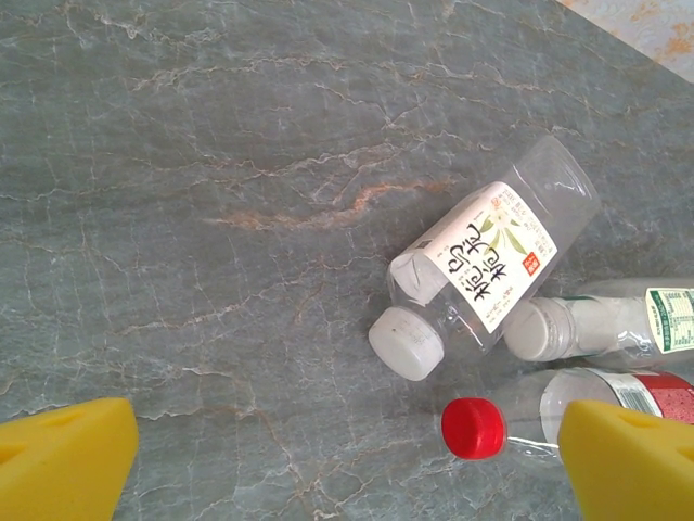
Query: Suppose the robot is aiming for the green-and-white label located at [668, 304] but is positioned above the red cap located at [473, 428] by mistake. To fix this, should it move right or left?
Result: right
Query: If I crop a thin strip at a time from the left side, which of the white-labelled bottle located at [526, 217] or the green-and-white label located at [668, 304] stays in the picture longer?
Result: the green-and-white label
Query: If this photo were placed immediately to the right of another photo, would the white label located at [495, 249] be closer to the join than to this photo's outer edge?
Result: no
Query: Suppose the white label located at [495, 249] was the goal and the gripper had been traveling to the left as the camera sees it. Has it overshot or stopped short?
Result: overshot
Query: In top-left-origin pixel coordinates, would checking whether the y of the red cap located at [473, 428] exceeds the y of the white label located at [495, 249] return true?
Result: yes
